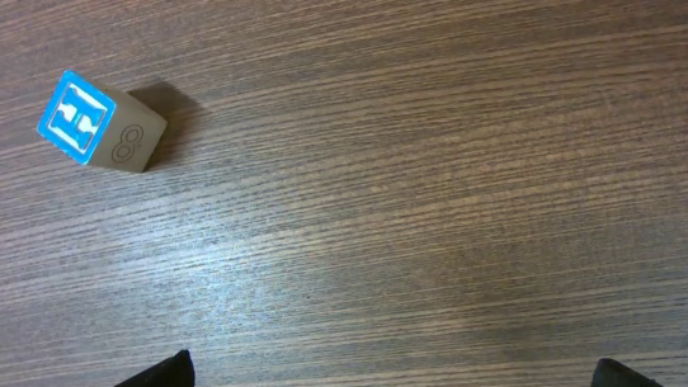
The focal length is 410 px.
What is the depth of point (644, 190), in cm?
16.2
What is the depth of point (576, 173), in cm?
16.6
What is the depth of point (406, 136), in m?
0.18
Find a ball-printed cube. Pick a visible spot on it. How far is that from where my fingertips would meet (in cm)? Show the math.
Where the fingertips would meet: at (391, 378), depth ≈ 9.5 cm
Ball-printed cube: at (98, 122), depth ≈ 17.3 cm
Forward = object depth - fingertip depth = 17.3 - 9.5 = 7.8 cm
Right of the fingertips ≈ -12.4 cm
Down from the fingertips ≈ -7.9 cm
Total distance = √(forward² + right² + down²) = √(7.8² + (-12.4)² + (-7.9)²) = 16.6 cm
